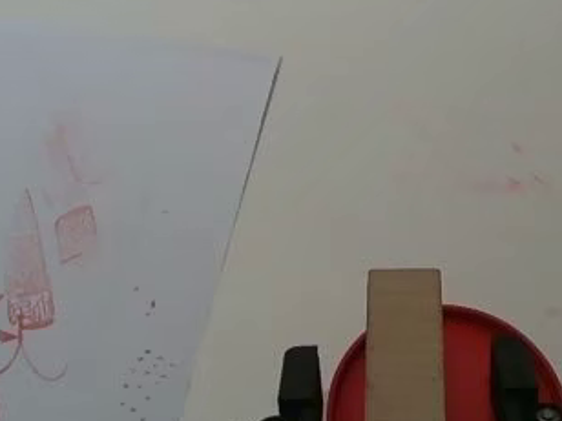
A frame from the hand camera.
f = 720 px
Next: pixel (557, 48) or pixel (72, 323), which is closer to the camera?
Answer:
Pixel (72, 323).
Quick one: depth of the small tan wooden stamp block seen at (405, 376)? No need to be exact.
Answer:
Approximately 16 centimetres.
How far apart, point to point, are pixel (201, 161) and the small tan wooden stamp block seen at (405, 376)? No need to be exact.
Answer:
Approximately 13 centimetres.
